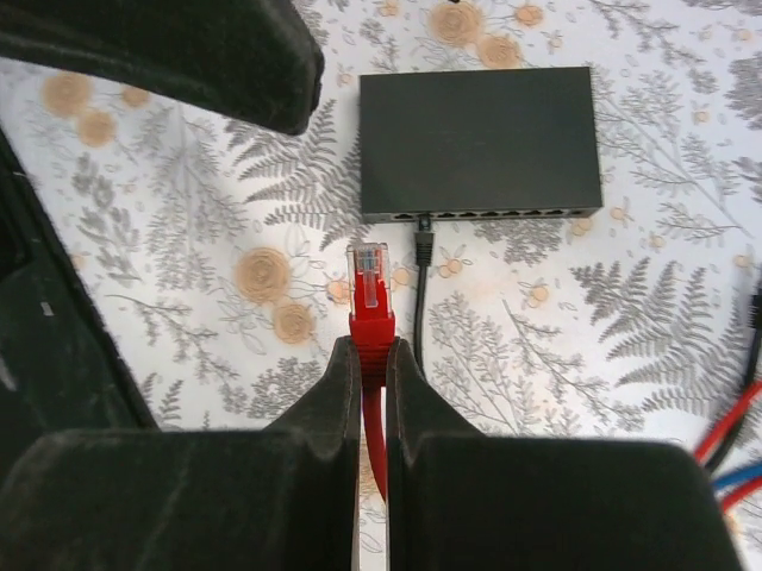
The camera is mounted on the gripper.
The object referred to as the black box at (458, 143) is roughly 15.6 cm long.
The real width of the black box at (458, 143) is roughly 10.1 cm.
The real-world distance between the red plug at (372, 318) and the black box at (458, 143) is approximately 21.1 cm.
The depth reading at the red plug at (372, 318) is 13.5 cm.
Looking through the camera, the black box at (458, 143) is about 31.0 cm away.
